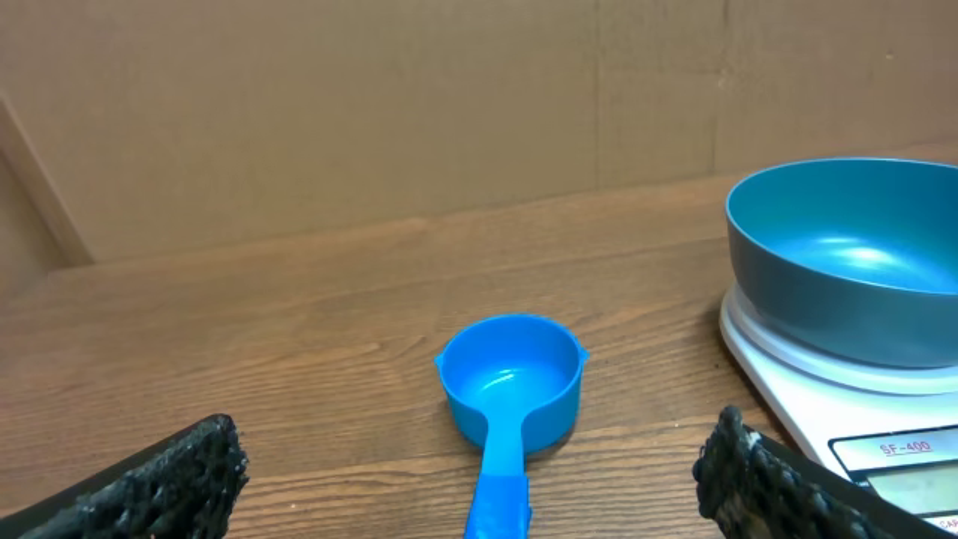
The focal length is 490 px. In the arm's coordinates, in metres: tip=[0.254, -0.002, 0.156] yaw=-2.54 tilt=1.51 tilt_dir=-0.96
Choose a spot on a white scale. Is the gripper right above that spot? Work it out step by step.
White scale: pixel (870, 416)
Where the gripper would land: below the image
Offset right in the image ≈ 0.191 m
Offset up in the image ≈ 0.115 m
Image right, in the arm's axes = (cos(yaw), sin(yaw)) = (cos(-2.54), sin(-2.54)) = (-0.824, -0.566)
Image up, in the arm's axes = (-sin(yaw), cos(yaw)) = (0.566, -0.824)
Move = offset right × image right + offset up × image up = 0.191 × (-0.824, -0.566) + 0.115 × (0.566, -0.824) = (-0.092, -0.203) m
Target = tip + move = (0.254, -0.002) + (-0.092, -0.203) = (0.162, -0.205) m
Distance to move = √((-0.092)² + (-0.203)²) = 0.223 m
Lined up (within 0.02 m)? 0.223 ≥ 0.02, so no
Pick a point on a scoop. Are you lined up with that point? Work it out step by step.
Scoop: pixel (511, 364)
Where the gripper would land: below the image
Offset right in the image ≈ 0.004 m
Offset up in the image ≈ 0.190 m
Image right, in the arm's axes = (cos(yaw), sin(yaw)) = (cos(-2.54), sin(-2.54)) = (-0.824, -0.566)
Image up, in the arm's axes = (-sin(yaw), cos(yaw)) = (0.566, -0.824)
Move = offset right × image right + offset up × image up = 0.004 × (-0.824, -0.566) + 0.190 × (0.566, -0.824) = (0.104, -0.159) m
Target = tip + move = (0.254, -0.002) + (0.104, -0.159) = (0.358, -0.161) m
Distance to move = √(0.104² + (-0.159)²) = 0.190 m
Lined up (within 0.02 m)? 0.190 ≥ 0.02, so no
